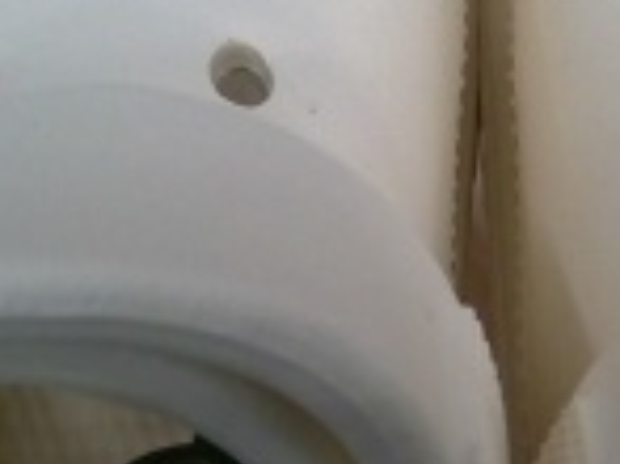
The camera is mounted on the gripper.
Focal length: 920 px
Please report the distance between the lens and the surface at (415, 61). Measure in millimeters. about 92 millimeters
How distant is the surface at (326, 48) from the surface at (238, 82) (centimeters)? about 0.9 centimeters
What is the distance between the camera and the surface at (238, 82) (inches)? about 3.2 inches
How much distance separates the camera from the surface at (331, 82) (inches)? about 3.3 inches
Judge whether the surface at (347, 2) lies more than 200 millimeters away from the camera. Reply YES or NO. NO
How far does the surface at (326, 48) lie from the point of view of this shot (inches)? about 3.3 inches
